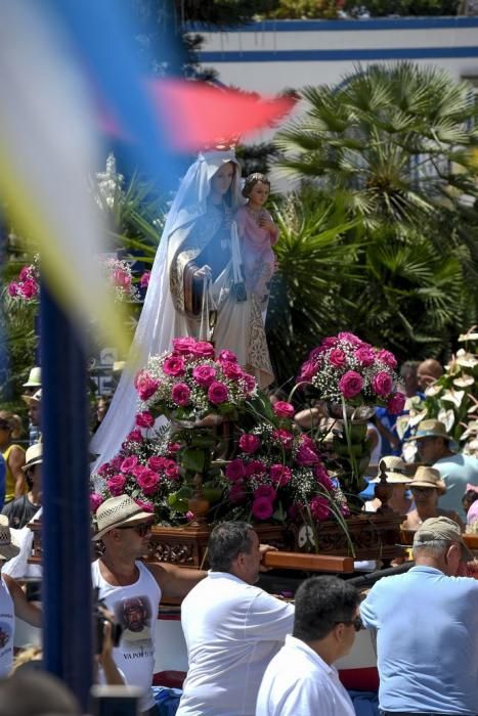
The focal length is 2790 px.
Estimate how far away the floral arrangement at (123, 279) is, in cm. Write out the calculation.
Edge pixels: (114, 256), (129, 301)
True size ≈ 27.0 cm
Size in the image = √((129 − 114)² + (301 − 256)²) = 47 px
Distance = focal length × true size ÷ size in the image = 2790 × 27.0 ÷ 47 = 1602.8 cm
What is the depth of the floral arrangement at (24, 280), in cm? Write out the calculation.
Edge pixels: (28, 263), (28, 302)
True size ≈ 23.3 cm
Size in the image = 302 − 263 = 39 px
Distance = focal length × true size ÷ size in the image = 2790 × 23.3 ÷ 39 = 1666.8 cm
